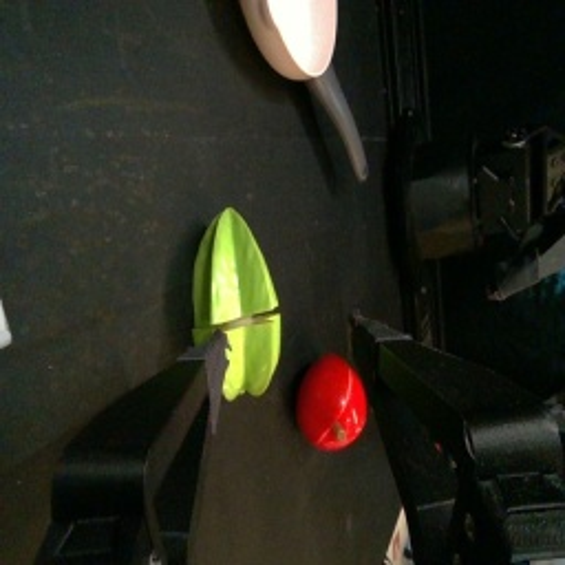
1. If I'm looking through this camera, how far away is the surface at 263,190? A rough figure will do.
22 cm
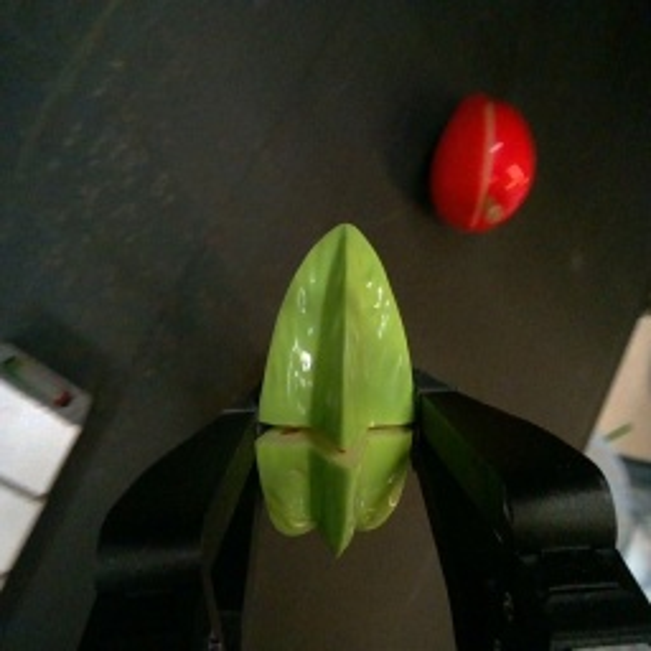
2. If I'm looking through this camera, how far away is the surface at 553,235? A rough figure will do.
26 cm
